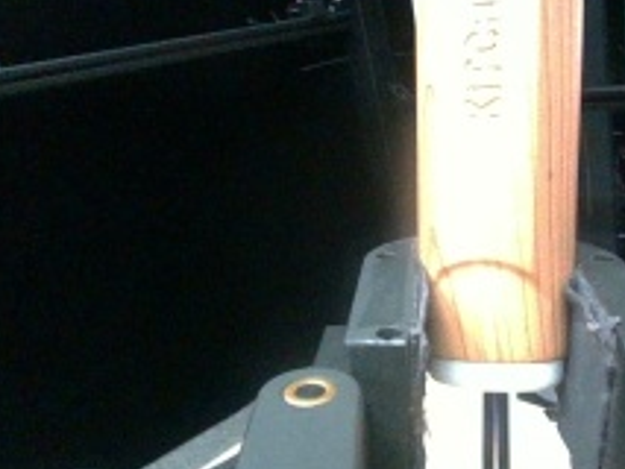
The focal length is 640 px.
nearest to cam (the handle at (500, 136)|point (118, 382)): The handle at (500, 136).
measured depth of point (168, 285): 139 centimeters.
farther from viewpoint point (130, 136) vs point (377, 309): Point (130, 136).
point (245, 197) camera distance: 148 centimeters.
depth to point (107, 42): 130 centimeters.
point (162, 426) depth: 141 centimeters.
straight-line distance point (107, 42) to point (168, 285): 48 centimeters.
